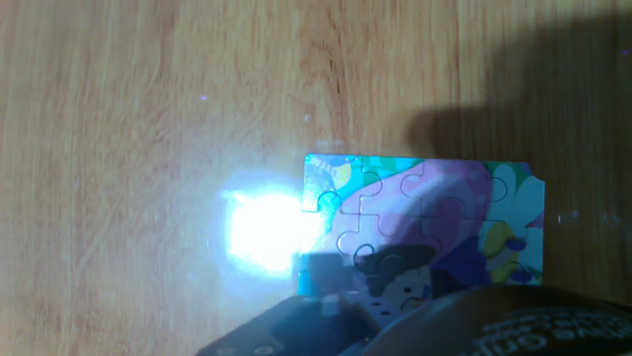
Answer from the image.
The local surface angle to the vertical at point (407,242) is 89°.
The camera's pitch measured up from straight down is 3°.
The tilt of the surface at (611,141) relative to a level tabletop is 0°.
